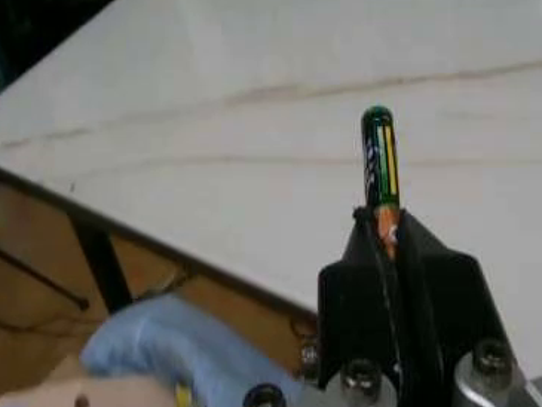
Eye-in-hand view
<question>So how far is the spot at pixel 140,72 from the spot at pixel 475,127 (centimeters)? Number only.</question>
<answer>44.7</answer>
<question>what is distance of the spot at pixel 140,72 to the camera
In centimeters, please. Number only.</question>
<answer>65.1</answer>
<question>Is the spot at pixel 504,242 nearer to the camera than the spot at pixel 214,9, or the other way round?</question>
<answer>spot at pixel 504,242</answer>
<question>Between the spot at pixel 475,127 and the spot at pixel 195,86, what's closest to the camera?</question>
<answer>spot at pixel 475,127</answer>
